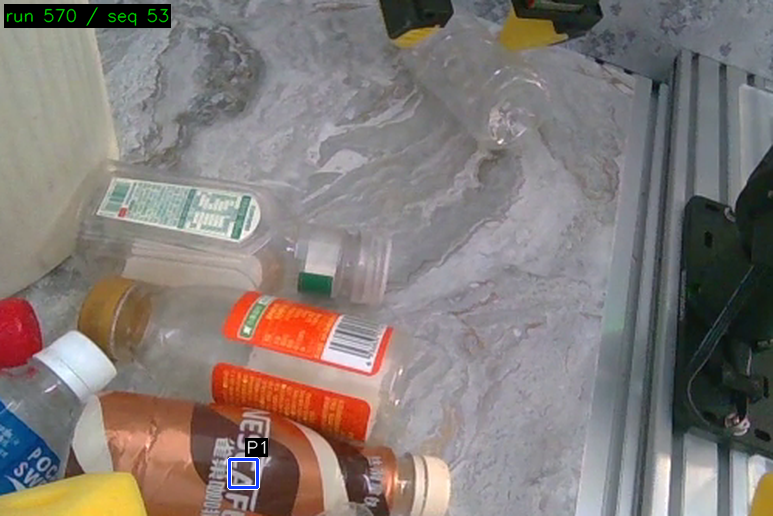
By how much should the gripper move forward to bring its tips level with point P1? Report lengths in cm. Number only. 12.0
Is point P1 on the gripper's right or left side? left
